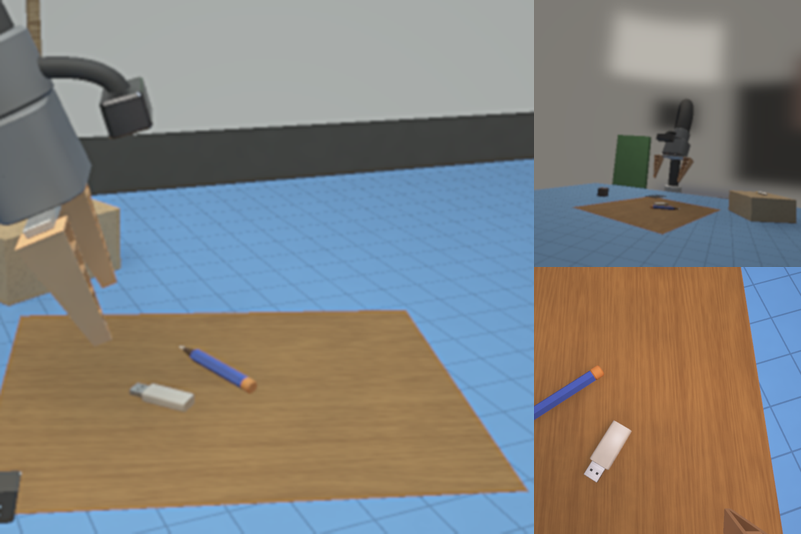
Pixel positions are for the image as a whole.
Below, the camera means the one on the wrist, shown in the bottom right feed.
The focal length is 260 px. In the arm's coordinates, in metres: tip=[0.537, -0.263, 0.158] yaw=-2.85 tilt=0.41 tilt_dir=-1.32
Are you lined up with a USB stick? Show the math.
USB stick: at (607, 450)
Going straight down, the gripper lands at: (624, 502)
Error right in the picture ≈ -0.014 m
Error up in the picture ≈ 0.038 m
Picture right, in the arm's axes = (cos(yaw), sin(yaw)) = (cos(-2.85), sin(-2.85)) = (-0.958, -0.287)
Picture up, in the arm's axes = (-sin(yaw), cos(yaw)) = (0.287, -0.958)
Move = error right · picture right + error up · picture up = -0.014 · (-0.958, -0.287) + 0.038 · (0.287, -0.958) = (0.024, -0.032) m
New position = tip + move = (0.537, -0.263) + (0.024, -0.032) = (0.561, -0.295) m
Length of the move = √(0.024² + (-0.032)²) = 0.040 m
Lined up (within 0.02 m)? 0.040 ≥ 0.02, so no
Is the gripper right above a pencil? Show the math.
Pencil: at (559, 396)
Going straight down, the gripper lands at: (624, 502)
Error right in the picture ≈ -0.054 m
Error up in the picture ≈ 0.081 m
Picture right, in the arm's axes = (cos(yaw), sin(yaw)) = (cos(-2.85), sin(-2.85)) = (-0.958, -0.287)
Picture up, in the arm's axes = (-sin(yaw), cos(yaw)) = (0.287, -0.958)
Move = error right · picture right + error up · picture up = -0.054 · (-0.958, -0.287) + 0.081 · (0.287, -0.958) = (0.075, -0.062) m
New position = tip + move = (0.537, -0.263) + (0.075, -0.062) = (0.612, -0.325) m
Length of the move = √(0.075² + (-0.062)²) = 0.097 m
Lined up (within 0.02 m)? 0.097 ≥ 0.02, so no
